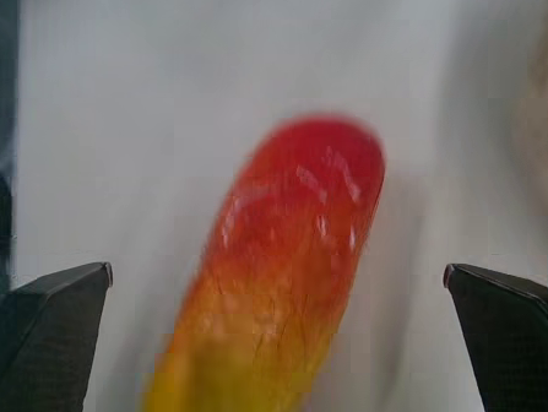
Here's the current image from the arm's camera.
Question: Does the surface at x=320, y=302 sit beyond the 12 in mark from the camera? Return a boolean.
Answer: false

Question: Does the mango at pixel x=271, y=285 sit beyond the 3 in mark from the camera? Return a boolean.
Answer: true

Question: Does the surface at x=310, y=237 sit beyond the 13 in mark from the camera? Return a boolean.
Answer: false

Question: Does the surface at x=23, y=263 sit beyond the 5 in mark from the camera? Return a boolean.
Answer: true

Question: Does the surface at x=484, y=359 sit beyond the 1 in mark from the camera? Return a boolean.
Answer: true

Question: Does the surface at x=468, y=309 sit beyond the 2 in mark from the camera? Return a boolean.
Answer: true

